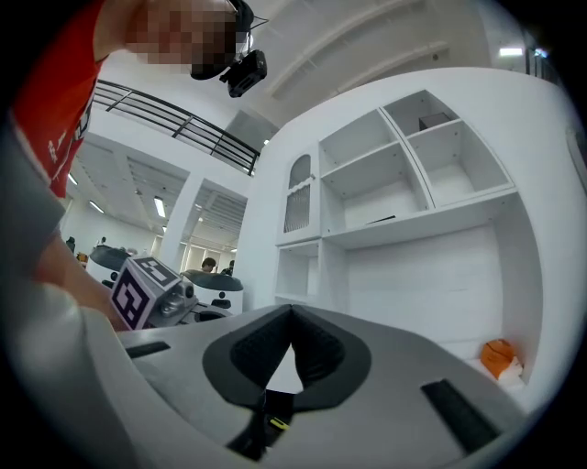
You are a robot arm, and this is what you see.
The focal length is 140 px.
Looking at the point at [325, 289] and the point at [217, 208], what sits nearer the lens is the point at [325, 289].
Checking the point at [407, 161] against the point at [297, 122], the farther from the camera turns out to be the point at [297, 122].
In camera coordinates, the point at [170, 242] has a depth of one hundred twenty-four centimetres.
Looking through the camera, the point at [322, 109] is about one hundred thirty-three centimetres away.
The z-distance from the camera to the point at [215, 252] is five hundred thirty centimetres.
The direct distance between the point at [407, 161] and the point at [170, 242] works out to two hundred one centimetres.
